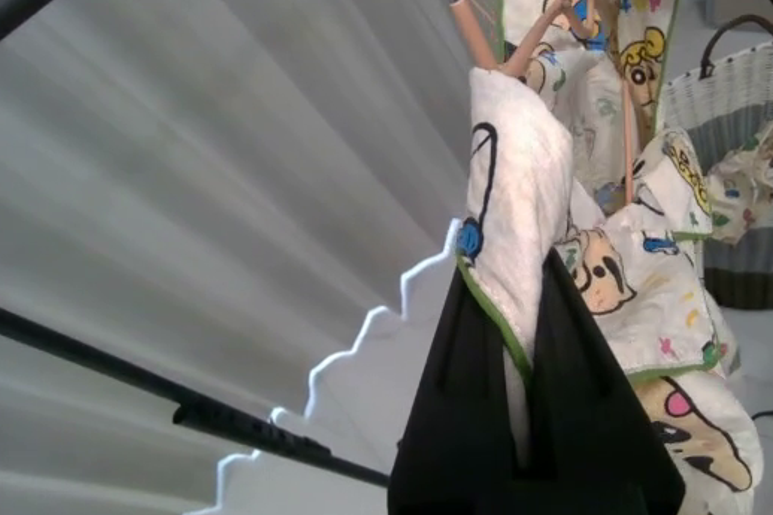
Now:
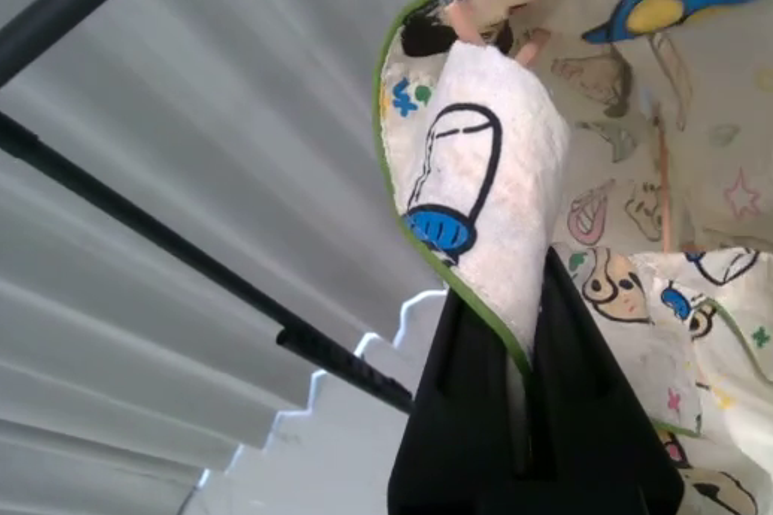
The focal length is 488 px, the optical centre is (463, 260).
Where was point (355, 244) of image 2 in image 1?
[246, 315]
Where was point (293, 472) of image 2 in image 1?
out of view
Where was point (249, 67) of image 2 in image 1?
[102, 150]
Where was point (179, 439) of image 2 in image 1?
out of view
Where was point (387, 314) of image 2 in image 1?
[293, 386]
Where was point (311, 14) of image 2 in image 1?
[164, 91]
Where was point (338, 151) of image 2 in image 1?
[212, 223]
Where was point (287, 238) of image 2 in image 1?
[168, 321]
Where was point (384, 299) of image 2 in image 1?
[288, 370]
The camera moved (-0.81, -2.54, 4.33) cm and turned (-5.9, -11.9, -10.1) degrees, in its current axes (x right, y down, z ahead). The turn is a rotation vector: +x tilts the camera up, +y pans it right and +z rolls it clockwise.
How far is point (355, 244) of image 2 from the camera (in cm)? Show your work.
In image 1: (246, 315)
Lens distortion: small
With the camera's turn undone = (246, 315) rotated by (5.9, 11.9, 10.1) degrees = (357, 235)
Disparity in y = 235 - 244 = -9 px, too small to triangulate
Estimated depth ≈ 133.1 cm
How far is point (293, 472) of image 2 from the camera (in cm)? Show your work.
In image 1: out of view, so can't triangulate
Estimated depth ≈ 143.8 cm
